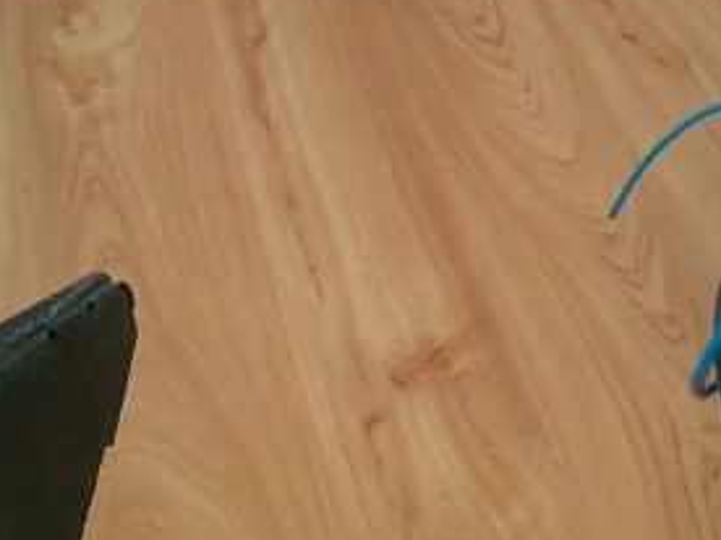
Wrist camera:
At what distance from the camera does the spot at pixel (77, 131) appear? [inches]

It's 19.8 in away.

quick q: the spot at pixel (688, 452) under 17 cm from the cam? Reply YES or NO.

NO

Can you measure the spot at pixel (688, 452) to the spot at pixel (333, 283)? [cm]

Just about 15.9 cm.

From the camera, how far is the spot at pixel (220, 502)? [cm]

Depth: 38.8 cm.

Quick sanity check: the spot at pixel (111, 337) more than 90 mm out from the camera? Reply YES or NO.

YES

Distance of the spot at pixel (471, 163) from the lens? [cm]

I'd estimate 46.6 cm.

